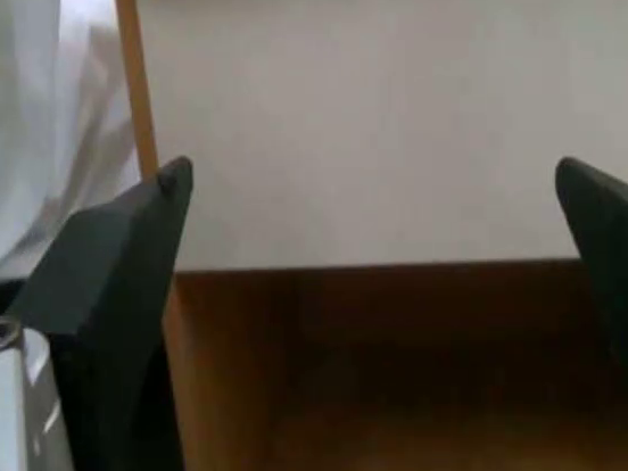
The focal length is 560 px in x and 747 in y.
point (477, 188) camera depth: 30 centimeters
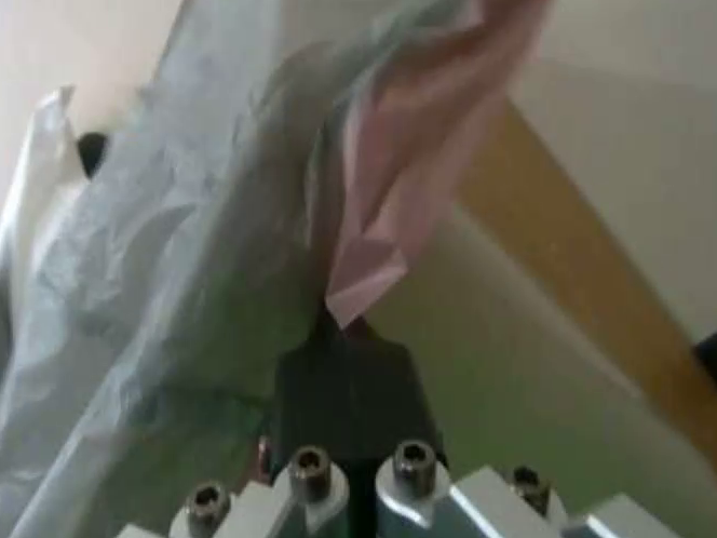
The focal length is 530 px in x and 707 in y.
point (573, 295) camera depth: 50 centimeters
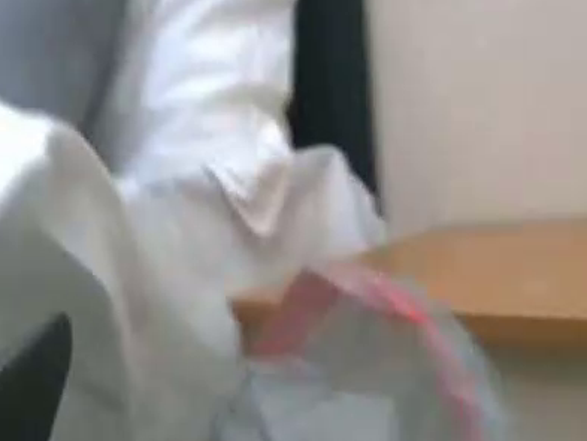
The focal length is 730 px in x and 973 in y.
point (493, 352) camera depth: 45 centimeters
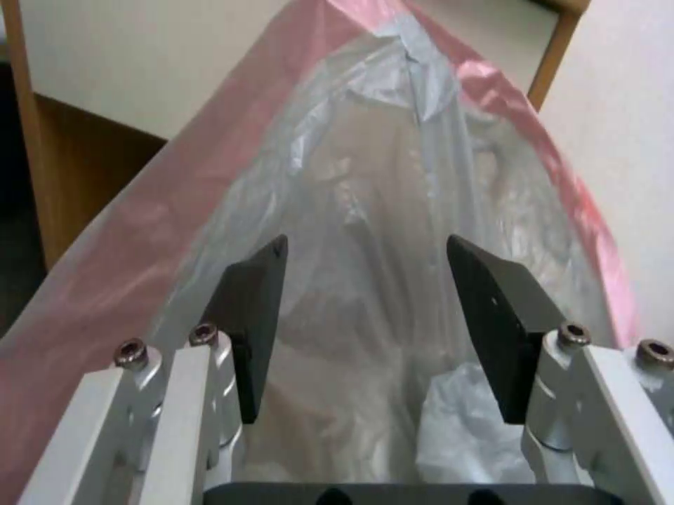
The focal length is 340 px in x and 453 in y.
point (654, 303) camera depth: 72 centimeters
